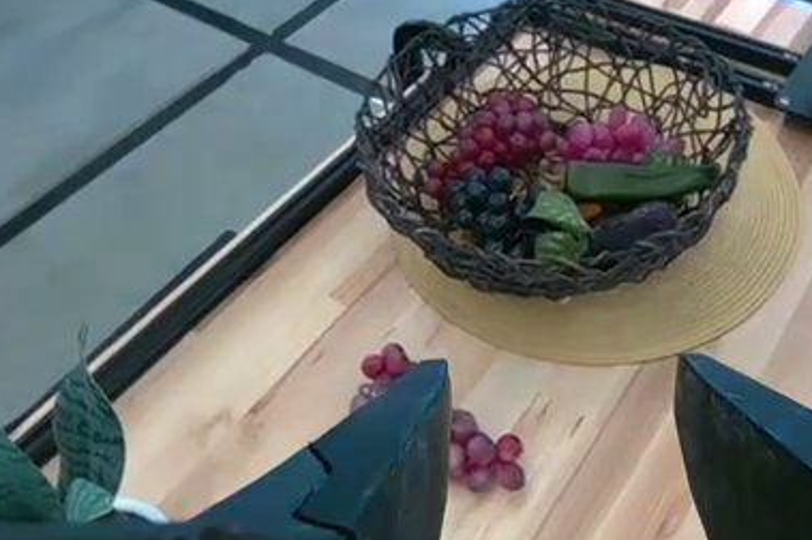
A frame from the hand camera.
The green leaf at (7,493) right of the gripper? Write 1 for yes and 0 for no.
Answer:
0
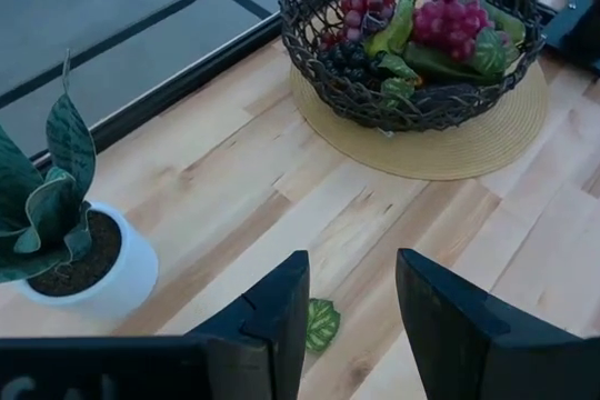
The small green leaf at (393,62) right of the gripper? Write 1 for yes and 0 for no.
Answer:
1
